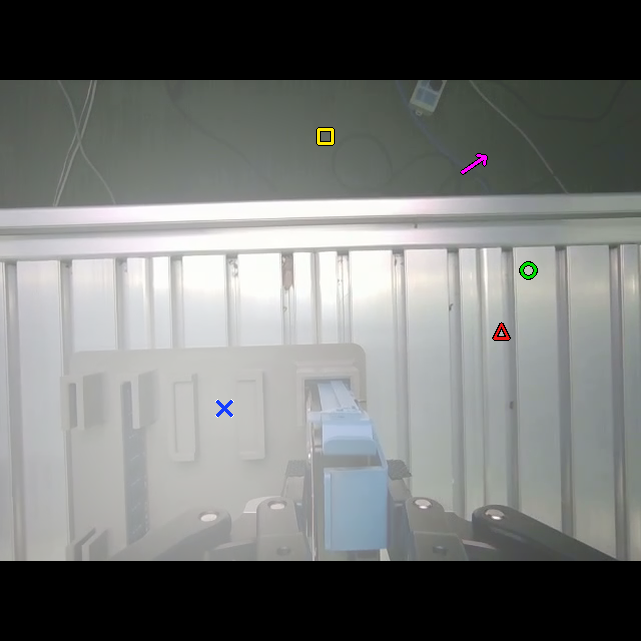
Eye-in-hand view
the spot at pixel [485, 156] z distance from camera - 113 centimeters
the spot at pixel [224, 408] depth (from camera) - 28 centimeters
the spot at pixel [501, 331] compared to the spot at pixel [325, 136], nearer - the spot at pixel [501, 331]
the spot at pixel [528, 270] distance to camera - 29 centimeters
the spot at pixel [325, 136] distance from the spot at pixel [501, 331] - 100 centimeters
